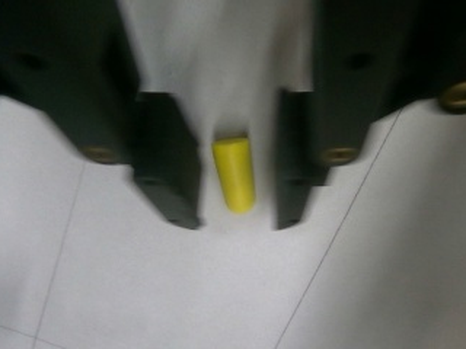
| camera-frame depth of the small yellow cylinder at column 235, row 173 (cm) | 10 |
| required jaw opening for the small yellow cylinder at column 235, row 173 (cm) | 1 |
